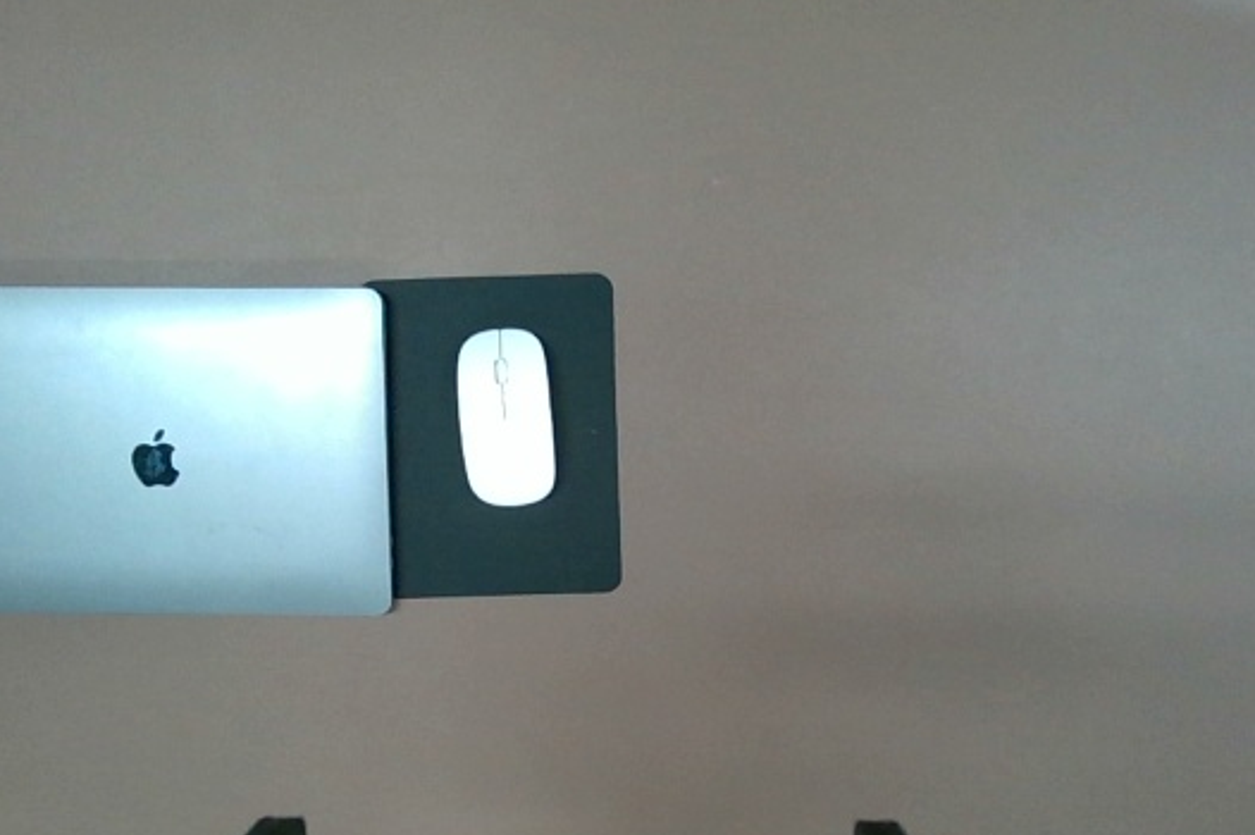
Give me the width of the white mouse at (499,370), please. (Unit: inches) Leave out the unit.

2.3

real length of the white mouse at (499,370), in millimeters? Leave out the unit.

114

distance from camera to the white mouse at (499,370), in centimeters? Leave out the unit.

59.9

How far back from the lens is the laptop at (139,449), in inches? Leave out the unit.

23.6

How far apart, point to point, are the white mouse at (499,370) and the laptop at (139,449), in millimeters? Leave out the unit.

241

